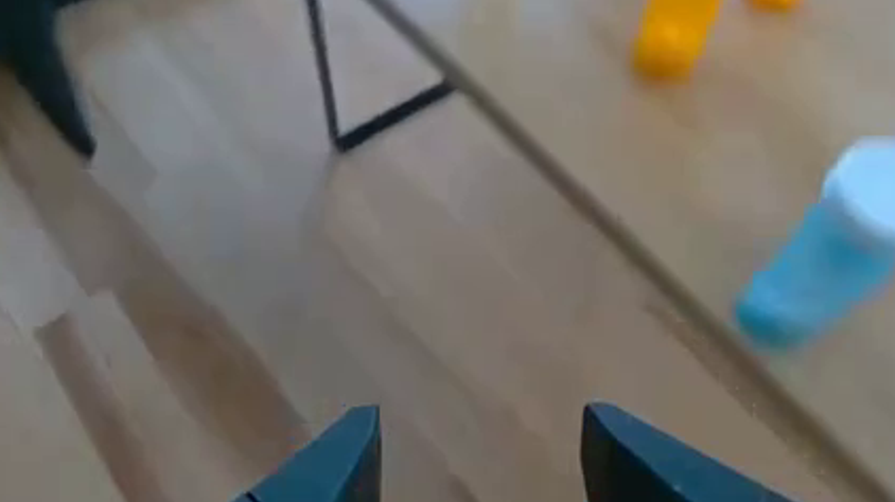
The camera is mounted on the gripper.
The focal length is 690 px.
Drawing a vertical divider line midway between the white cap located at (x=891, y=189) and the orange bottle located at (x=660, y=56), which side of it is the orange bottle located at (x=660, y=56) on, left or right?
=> Left
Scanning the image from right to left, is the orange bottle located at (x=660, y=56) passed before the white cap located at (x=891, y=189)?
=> No
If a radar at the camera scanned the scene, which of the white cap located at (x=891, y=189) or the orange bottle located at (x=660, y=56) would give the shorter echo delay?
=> The white cap
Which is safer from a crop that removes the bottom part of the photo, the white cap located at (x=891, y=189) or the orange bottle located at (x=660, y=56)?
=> The orange bottle
